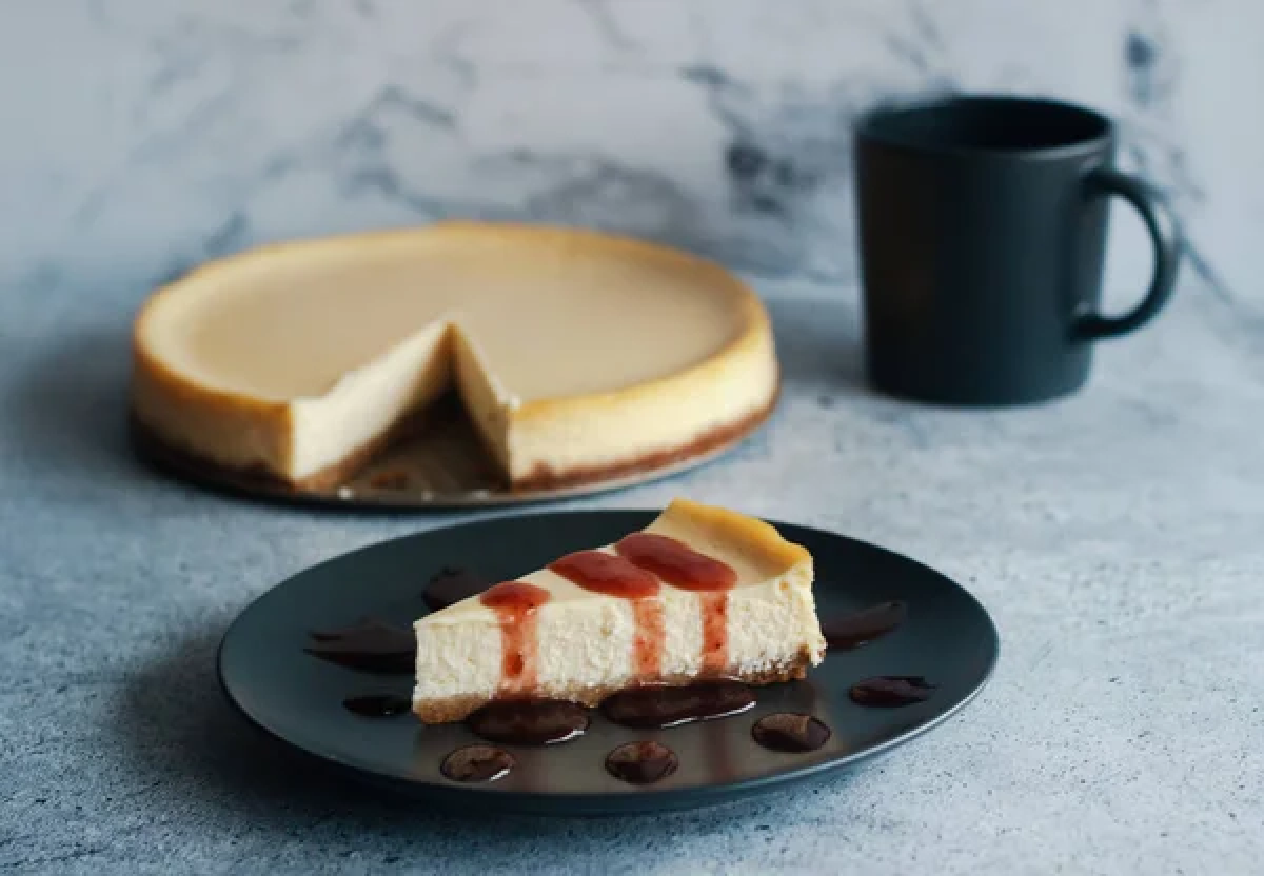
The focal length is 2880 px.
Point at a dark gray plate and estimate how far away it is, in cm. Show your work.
Pixel: (580, 765)
Opposite edges: (220, 670), (991, 670)
Size in the image = 991 − 220 = 771 px
True size ≈ 19.9 cm
Depth = focal length × true size ÷ size in the image = 2880 × 19.9 ÷ 771 = 74.3 cm
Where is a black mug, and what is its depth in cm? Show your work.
Pixel: (991, 245)
Opposite edges: (982, 401), (1003, 97)
Size in the image = √((1003 − 982)² + (401 − 97)²) = 305 px
True size ≈ 10.0 cm
Depth = focal length × true size ÷ size in the image = 2880 × 10.0 ÷ 305 = 94.4 cm
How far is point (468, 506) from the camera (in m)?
0.877
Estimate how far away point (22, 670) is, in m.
0.791
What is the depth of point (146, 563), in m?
0.854
